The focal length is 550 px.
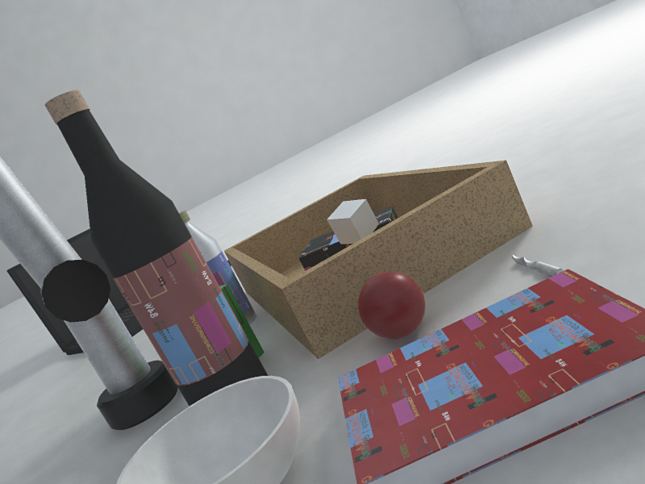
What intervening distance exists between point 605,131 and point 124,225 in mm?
662

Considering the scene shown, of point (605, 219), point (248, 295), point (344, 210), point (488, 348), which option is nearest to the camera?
point (488, 348)

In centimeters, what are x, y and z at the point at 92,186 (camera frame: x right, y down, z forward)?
(-19.0, -4.6, 45.5)

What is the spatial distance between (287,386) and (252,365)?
5.50 inches

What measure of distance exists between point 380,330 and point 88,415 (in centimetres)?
41.5

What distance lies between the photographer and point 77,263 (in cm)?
53.7

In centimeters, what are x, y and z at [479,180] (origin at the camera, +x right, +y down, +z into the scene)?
(15.5, -6.1, 54.4)

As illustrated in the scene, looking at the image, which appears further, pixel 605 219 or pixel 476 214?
pixel 476 214

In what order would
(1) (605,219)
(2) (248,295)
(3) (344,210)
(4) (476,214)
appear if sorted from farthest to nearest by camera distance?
(2) (248,295)
(3) (344,210)
(4) (476,214)
(1) (605,219)

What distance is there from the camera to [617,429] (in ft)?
0.879

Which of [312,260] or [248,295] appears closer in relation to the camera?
[312,260]

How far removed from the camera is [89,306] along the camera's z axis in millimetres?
541

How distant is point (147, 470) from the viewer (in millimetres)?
378

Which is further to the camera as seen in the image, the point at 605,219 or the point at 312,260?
the point at 312,260

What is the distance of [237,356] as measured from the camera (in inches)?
19.18

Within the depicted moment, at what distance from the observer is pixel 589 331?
0.314 metres

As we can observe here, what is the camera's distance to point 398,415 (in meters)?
0.324

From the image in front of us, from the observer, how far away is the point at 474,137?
4.012 feet

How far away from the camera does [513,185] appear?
55.6 centimetres

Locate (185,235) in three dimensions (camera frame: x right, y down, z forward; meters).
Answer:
(-0.119, -0.005, 0.478)

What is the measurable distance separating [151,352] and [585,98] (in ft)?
2.963

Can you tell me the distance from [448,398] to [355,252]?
213 mm

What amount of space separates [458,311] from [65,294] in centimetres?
36.8
